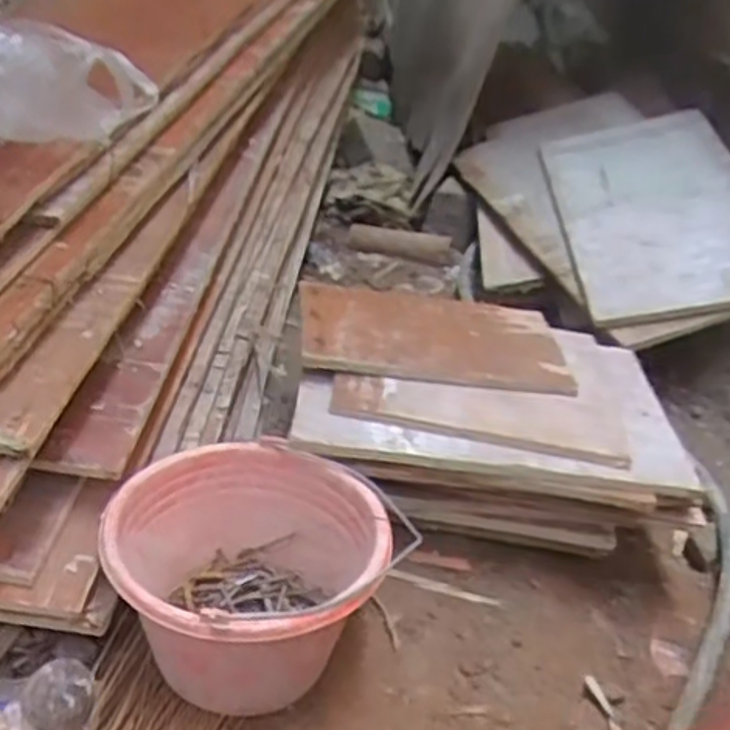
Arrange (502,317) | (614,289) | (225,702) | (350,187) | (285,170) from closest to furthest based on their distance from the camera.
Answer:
(225,702), (502,317), (614,289), (285,170), (350,187)

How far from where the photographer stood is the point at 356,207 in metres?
2.129

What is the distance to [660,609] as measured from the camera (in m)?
1.037

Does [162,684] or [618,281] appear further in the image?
[618,281]

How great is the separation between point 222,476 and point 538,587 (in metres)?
0.394

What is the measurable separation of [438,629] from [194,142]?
675mm

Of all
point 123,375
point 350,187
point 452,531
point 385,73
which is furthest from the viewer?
point 385,73

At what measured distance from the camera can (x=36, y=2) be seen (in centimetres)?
139.0

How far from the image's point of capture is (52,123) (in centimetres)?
81.9

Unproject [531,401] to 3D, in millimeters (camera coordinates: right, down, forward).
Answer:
(186, 41, 979)

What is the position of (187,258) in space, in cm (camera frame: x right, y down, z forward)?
(-22.7, -13.6, 110.3)

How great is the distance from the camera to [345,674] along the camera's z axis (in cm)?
83.1

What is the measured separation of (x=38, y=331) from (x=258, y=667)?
354mm

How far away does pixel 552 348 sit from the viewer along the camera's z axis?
107.6cm

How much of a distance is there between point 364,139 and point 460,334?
56.40 inches

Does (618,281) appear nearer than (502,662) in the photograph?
No

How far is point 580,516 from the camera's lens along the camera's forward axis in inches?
37.75

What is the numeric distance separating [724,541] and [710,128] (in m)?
0.876

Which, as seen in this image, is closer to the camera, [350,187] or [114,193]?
[114,193]

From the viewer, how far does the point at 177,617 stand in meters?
0.671

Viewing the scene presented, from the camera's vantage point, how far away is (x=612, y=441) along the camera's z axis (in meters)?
0.953

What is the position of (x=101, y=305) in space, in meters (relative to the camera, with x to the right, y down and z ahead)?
(-0.261, -0.059, 0.851)

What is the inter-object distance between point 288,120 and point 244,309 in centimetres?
54.0
